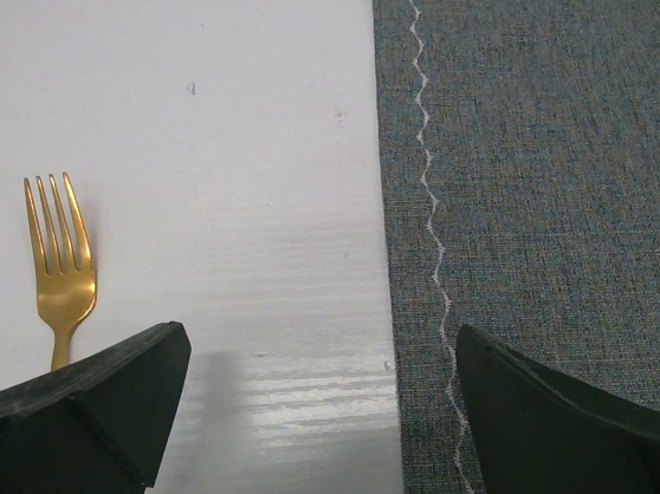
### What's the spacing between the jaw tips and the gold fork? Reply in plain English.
I'd put it at 11.9cm.

